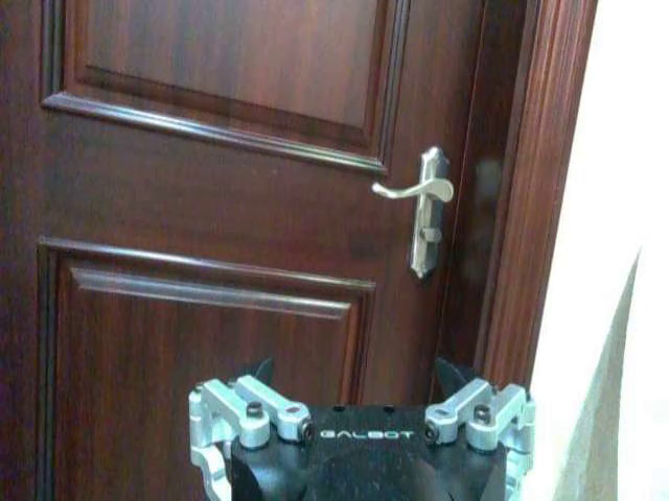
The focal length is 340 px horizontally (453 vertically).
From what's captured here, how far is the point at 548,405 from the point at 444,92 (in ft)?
1.253

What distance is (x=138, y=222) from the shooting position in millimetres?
479

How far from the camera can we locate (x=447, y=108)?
0.533m

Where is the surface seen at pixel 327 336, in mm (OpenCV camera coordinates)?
(-18, 99, 550)

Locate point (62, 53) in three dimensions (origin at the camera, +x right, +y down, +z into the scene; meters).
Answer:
(-0.356, -0.194, 0.435)

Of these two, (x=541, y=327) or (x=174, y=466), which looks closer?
(x=541, y=327)

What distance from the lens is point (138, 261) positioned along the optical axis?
0.486m

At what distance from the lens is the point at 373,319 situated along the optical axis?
0.558 metres

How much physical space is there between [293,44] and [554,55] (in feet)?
1.128

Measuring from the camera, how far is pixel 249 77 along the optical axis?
480 mm

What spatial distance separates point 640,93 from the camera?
46.3cm

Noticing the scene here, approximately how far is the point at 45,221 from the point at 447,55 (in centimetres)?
60.1

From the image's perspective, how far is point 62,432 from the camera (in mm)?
497

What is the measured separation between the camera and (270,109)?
1.612 ft

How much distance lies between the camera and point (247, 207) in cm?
50.3

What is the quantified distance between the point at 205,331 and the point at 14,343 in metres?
0.251

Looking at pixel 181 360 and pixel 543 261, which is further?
pixel 181 360

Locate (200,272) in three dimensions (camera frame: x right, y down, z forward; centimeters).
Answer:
(-20.6, 2.0, 50.4)

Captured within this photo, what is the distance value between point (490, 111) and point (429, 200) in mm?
128

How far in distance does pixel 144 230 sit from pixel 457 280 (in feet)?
1.534
